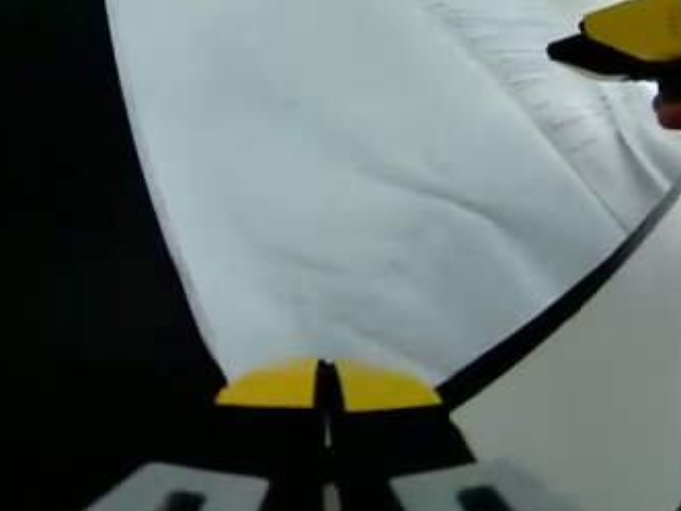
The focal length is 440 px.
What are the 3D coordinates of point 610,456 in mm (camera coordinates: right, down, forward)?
(106, 87, 135)

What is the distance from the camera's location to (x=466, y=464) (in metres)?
0.073

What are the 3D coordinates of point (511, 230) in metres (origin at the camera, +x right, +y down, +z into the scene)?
(0.071, -0.008, 0.170)

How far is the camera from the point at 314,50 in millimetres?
203

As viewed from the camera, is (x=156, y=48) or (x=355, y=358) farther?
(x=156, y=48)

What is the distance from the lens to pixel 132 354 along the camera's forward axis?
12.0 centimetres

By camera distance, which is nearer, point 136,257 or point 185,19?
point 136,257

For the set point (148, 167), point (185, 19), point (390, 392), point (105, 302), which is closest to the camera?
point (390, 392)

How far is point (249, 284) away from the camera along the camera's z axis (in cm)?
13.9

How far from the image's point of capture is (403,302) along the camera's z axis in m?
0.147

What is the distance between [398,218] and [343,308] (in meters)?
0.043

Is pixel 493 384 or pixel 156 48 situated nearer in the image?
pixel 493 384

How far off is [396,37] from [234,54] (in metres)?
0.095

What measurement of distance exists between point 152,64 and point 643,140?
0.300 metres

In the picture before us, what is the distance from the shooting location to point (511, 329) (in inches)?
5.93

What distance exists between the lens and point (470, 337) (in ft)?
0.479

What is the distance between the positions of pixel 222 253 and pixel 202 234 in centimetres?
1.0

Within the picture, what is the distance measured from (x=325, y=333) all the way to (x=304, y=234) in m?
0.036

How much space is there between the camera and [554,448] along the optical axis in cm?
13.5

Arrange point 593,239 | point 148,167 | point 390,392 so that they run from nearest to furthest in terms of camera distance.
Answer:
point 390,392, point 148,167, point 593,239

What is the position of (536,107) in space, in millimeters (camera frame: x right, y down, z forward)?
(113, -79, 217)

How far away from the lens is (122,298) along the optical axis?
4.98 inches

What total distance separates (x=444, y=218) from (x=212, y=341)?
9.8cm
